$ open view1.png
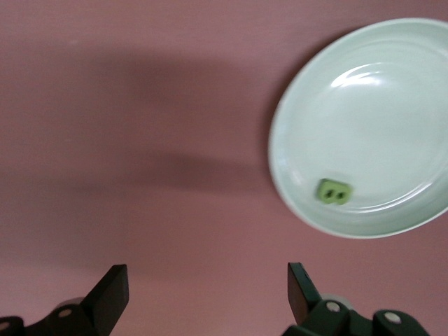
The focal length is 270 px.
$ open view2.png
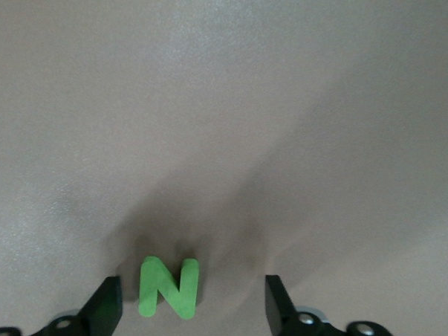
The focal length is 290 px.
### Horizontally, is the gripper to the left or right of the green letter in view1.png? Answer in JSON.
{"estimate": "left"}

